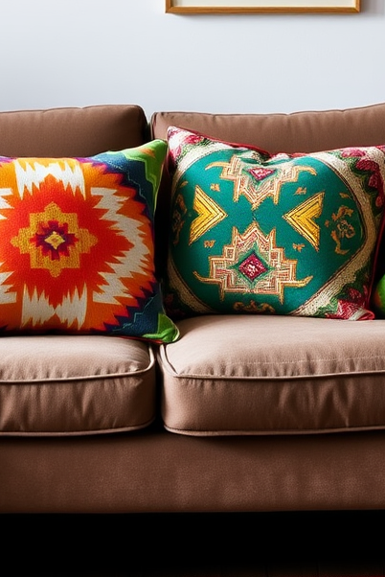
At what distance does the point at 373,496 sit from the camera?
247 centimetres

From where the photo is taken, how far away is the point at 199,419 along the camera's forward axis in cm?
244

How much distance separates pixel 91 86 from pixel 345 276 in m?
0.95

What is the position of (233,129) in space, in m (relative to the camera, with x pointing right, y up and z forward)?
(0.10, 0.37, 3.09)

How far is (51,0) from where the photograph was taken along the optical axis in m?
3.38

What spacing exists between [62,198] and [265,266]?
0.45 meters

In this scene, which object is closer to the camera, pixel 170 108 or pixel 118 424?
pixel 118 424

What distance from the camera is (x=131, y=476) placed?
97.4 inches

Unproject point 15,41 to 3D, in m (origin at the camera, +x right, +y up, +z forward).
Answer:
(-0.45, 0.62, 3.40)

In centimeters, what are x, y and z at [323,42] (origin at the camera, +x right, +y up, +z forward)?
(33, 63, 338)

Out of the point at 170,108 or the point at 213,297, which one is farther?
the point at 170,108

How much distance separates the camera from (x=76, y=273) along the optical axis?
2.68 metres

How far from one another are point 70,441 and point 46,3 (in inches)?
53.4

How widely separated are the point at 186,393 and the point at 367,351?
0.34m

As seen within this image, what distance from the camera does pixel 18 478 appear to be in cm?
247

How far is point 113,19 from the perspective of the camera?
338 centimetres

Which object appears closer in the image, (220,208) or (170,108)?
(220,208)

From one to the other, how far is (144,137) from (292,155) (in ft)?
1.22

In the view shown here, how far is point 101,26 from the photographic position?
3.38 meters

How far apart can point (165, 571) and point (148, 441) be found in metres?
0.32

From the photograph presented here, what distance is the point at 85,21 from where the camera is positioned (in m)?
3.38
